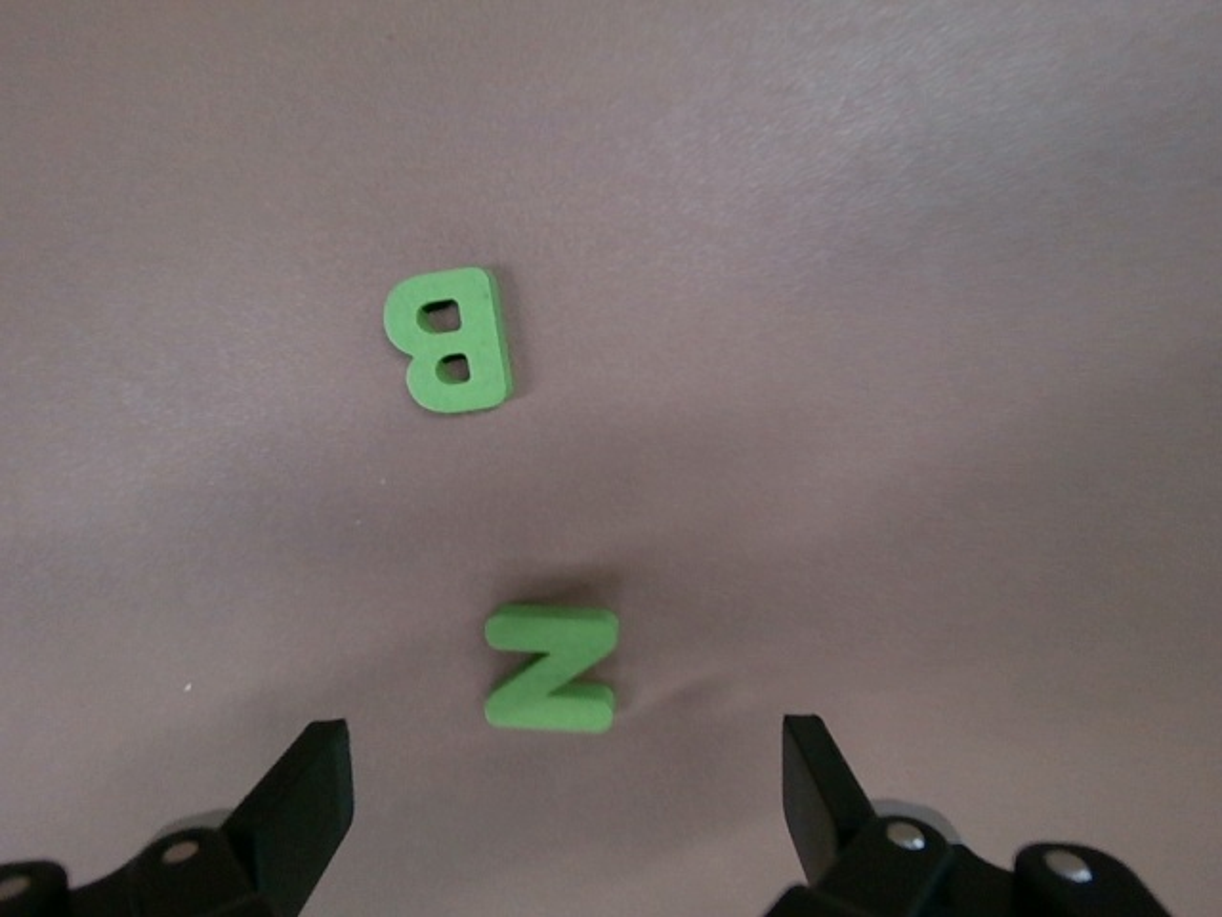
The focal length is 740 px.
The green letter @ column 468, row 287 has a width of 2.3 centimeters.
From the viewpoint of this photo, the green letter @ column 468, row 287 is 16.0 centimeters away.
